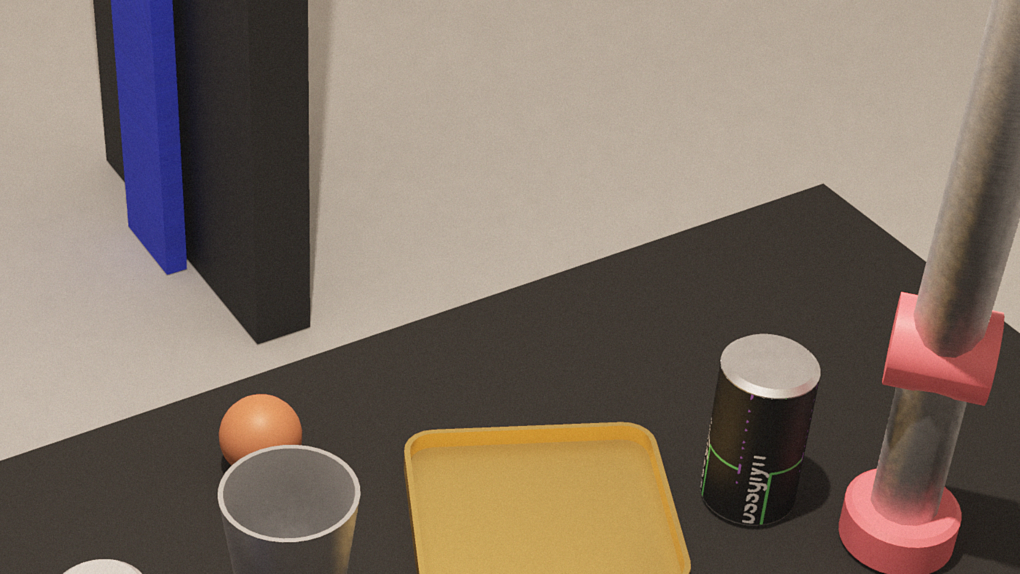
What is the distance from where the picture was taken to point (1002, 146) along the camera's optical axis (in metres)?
1.02

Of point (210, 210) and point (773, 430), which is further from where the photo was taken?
point (210, 210)

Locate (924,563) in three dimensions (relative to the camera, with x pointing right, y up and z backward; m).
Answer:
(0.275, -0.184, -1.251)

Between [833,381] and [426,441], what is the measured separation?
0.32m

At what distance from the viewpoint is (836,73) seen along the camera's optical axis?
3.58 metres

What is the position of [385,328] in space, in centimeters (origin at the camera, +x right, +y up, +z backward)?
(-19.0, -6.3, -287.5)

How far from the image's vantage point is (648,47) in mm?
3620

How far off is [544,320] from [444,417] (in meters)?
0.14

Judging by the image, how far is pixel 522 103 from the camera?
342.8 centimetres

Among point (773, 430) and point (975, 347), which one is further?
point (773, 430)

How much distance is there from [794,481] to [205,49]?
1.58 metres

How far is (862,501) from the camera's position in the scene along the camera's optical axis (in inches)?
49.88

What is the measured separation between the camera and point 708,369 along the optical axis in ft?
4.68

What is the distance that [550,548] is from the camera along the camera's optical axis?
4.130ft

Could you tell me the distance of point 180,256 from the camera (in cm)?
293.9

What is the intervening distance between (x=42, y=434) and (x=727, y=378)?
1621mm
